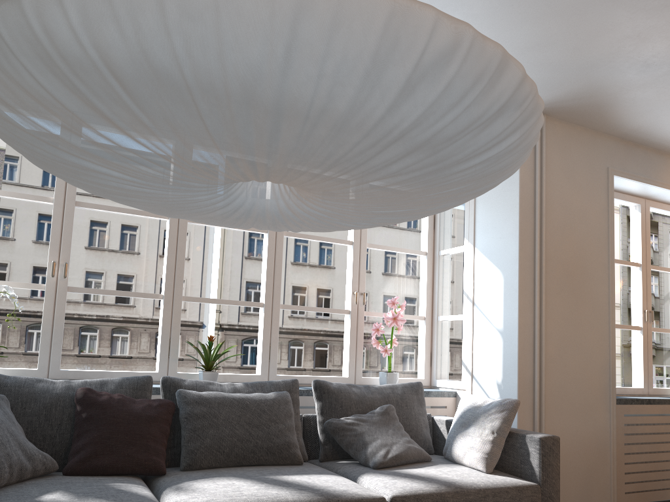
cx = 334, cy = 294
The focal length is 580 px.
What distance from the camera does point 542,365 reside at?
153 inches

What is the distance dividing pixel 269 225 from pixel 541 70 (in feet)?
7.96

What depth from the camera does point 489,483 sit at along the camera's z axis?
9.77 feet

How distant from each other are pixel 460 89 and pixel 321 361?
52.5 m

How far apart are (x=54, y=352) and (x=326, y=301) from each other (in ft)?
166

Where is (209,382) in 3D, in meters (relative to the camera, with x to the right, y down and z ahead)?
(-0.72, 0.50, 3.30)

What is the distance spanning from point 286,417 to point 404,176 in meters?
2.13

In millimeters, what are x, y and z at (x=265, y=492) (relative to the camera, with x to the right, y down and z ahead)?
(-303, 863, 2519)

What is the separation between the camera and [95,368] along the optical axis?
54301mm

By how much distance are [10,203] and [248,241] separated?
73.8ft

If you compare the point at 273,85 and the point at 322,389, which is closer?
the point at 273,85

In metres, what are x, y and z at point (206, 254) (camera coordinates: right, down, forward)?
(-12.61, -3.91, 56.73)

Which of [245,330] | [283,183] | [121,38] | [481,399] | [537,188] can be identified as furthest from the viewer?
[245,330]

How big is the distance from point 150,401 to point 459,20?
2.50 m

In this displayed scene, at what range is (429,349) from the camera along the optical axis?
466cm

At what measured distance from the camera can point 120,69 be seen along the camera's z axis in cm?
102

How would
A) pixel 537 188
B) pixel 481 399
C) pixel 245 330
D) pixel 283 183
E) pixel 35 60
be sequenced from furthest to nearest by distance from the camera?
pixel 245 330
pixel 537 188
pixel 481 399
pixel 283 183
pixel 35 60

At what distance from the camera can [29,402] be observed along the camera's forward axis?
9.09 feet

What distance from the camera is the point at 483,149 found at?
1.32 metres

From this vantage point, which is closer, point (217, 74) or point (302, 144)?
point (217, 74)

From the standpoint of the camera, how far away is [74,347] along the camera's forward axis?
5428cm

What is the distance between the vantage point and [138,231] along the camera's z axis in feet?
185

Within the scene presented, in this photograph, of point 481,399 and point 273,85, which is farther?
point 481,399
